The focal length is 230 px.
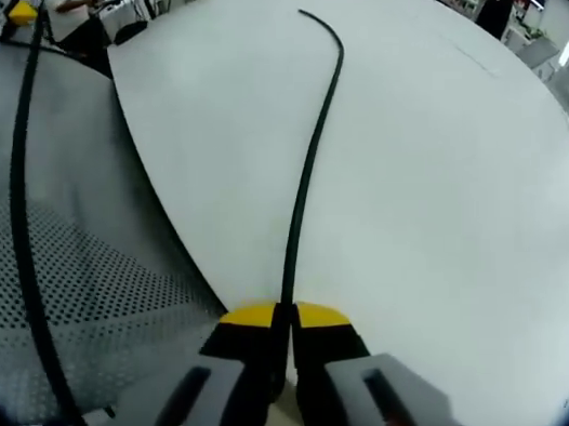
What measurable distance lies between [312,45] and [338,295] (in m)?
0.293

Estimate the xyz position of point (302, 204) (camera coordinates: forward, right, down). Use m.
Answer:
(0.152, 0.012, -0.005)

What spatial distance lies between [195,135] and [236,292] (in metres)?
0.140

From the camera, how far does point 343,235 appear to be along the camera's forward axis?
150mm

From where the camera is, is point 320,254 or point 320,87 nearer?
point 320,254

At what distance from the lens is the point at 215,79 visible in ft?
0.724

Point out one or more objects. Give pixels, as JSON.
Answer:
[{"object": "black cable", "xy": [313, 147]}]

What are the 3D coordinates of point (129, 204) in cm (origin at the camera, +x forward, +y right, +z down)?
(16.8, -13.7, -0.6)

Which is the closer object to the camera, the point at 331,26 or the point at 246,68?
the point at 246,68

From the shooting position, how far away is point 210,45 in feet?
0.850

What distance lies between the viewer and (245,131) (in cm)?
18.7

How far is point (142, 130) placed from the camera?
19.9 cm

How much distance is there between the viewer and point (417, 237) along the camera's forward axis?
0.146m

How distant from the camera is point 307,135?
0.182 m

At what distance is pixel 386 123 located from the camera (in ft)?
0.606

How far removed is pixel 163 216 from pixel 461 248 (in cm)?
24.2

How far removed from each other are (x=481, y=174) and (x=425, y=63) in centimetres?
19.2

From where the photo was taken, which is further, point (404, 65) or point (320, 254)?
point (404, 65)
